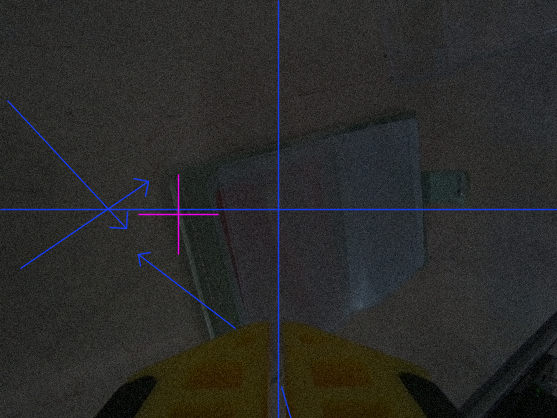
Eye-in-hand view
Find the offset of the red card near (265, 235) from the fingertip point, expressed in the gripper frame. The move is 0.4 cm left, 0.0 cm up and 5.6 cm forward.
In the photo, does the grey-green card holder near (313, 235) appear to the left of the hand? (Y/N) N.
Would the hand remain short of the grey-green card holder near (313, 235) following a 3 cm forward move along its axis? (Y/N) Y.
